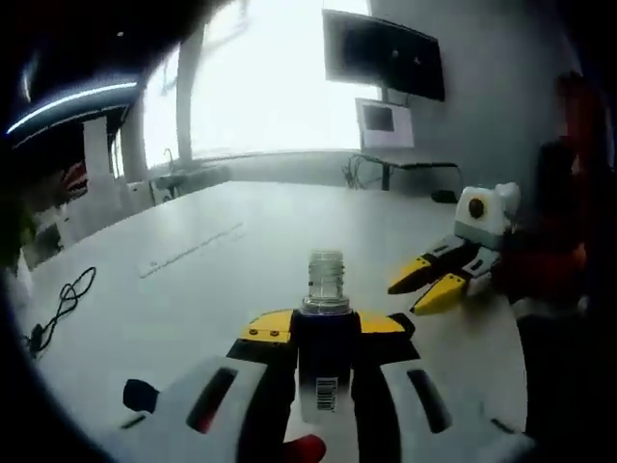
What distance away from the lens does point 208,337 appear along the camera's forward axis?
0.18m

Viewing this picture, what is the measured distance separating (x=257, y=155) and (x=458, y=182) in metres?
1.39

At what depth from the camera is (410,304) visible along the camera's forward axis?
0.23 m

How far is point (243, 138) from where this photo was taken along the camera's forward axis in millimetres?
1515

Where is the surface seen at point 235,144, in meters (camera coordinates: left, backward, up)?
(0.688, -1.574, 0.666)

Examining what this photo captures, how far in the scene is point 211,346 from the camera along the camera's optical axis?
6.80 inches

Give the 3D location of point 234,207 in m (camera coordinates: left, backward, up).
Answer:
(0.271, -0.645, 0.046)

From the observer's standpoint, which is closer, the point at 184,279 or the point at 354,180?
the point at 184,279

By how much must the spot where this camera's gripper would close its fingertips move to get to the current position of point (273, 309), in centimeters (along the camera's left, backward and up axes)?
(5.1, -11.3, -6.0)

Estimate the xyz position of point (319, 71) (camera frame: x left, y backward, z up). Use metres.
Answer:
(-0.025, -1.051, 0.958)

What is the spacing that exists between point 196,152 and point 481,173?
2.50 m

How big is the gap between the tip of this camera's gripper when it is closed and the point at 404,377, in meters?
0.08

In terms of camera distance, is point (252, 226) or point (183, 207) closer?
point (252, 226)

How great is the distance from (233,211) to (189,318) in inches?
17.23

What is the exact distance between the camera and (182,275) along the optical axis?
295 mm

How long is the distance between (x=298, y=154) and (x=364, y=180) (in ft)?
1.73

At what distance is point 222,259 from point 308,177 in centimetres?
108.2

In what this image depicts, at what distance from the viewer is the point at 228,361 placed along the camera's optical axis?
0.06 meters

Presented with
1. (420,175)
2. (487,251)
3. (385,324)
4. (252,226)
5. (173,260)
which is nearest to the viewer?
(385,324)

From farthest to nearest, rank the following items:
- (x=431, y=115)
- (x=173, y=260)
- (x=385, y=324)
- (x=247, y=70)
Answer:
(x=247, y=70)
(x=431, y=115)
(x=173, y=260)
(x=385, y=324)

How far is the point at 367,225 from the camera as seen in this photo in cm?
47.0

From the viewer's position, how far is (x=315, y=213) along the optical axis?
1.842ft

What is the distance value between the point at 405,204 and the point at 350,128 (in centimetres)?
70.3

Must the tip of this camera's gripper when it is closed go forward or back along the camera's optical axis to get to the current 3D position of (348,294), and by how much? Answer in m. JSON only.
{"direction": "forward", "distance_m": 0.134}

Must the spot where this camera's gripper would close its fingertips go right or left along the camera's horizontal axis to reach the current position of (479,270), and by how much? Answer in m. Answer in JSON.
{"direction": "right", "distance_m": 0.166}

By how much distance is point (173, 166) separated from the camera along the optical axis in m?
2.24

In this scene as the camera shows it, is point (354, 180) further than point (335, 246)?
Yes
